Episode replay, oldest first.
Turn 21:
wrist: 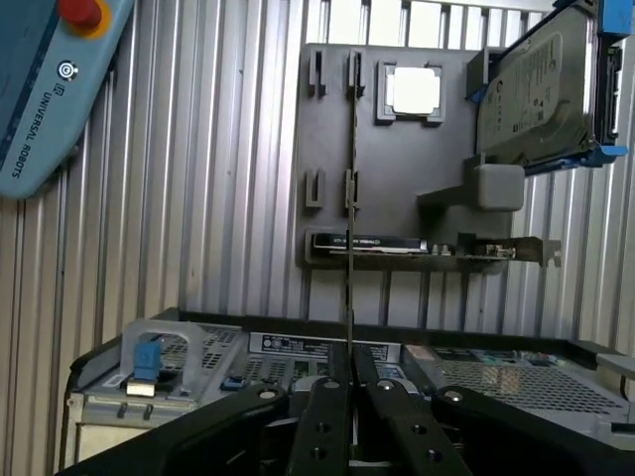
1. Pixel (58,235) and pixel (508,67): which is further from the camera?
Pixel (58,235).
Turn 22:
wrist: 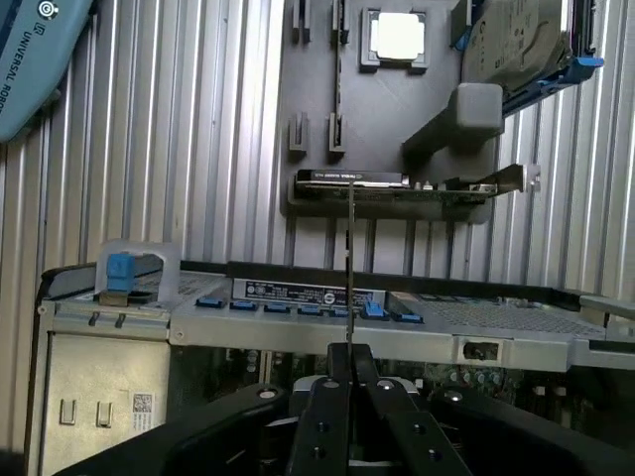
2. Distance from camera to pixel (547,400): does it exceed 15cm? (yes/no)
Yes.
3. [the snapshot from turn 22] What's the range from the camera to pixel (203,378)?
30.6cm.
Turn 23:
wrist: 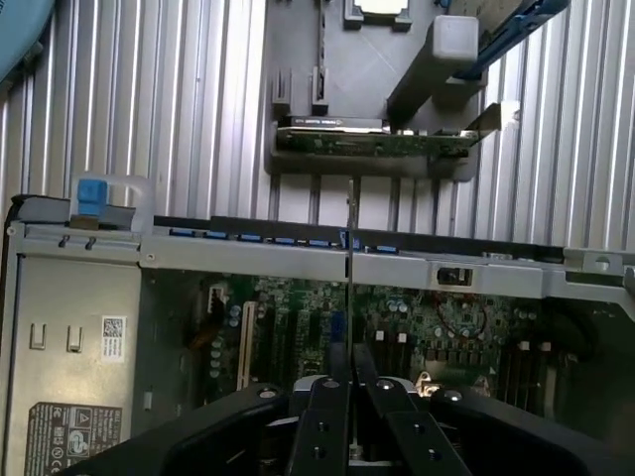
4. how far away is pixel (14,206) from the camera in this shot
20.9cm.
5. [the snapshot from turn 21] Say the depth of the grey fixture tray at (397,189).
37.9cm.
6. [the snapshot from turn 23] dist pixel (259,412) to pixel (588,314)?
33.4cm.
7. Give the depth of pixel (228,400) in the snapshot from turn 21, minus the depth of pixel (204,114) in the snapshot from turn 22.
-27.8cm.
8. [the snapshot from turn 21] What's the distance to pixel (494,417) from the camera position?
9.0cm.
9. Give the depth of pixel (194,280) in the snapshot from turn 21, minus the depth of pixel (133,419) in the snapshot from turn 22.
16.5cm.
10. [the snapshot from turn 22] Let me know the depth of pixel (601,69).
39.2cm.
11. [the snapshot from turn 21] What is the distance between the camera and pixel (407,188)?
37.9cm.
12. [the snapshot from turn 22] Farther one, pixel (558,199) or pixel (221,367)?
Pixel (558,199).
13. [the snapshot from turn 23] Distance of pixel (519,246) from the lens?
37.3cm.
